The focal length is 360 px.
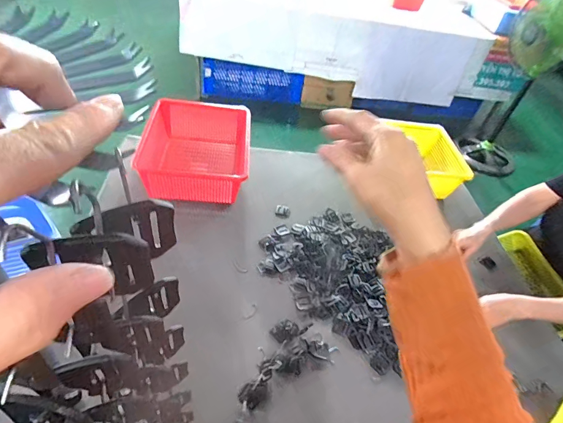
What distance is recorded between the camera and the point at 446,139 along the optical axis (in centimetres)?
129.8

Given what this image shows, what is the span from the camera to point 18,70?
0.359 feet

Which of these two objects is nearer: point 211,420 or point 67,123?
point 67,123

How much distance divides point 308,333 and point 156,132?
0.859m

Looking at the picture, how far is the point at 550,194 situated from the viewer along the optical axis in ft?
3.571

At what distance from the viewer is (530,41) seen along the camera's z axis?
2.261 metres

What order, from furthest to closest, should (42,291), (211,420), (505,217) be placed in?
(505,217) > (211,420) > (42,291)

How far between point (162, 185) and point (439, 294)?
901mm

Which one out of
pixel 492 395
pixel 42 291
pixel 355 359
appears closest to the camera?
pixel 42 291

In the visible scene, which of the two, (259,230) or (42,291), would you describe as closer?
(42,291)

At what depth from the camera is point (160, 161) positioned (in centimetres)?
119.2

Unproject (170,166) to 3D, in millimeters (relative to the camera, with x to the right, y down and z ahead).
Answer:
(-369, -151, 1188)

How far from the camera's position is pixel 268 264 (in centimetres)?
94.5

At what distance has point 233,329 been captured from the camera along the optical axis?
84.4 centimetres

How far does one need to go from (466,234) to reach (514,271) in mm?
213

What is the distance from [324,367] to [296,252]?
306mm

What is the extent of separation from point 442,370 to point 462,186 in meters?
1.157

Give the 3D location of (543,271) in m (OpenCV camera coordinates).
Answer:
(0.860, 0.195, 1.172)

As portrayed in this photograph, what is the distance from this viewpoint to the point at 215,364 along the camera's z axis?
798 millimetres

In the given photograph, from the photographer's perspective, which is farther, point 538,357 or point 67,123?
point 538,357

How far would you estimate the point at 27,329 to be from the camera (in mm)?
89

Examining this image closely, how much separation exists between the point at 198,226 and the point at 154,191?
16.6 cm

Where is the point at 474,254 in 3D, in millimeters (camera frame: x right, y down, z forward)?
(587, 130, 1084)
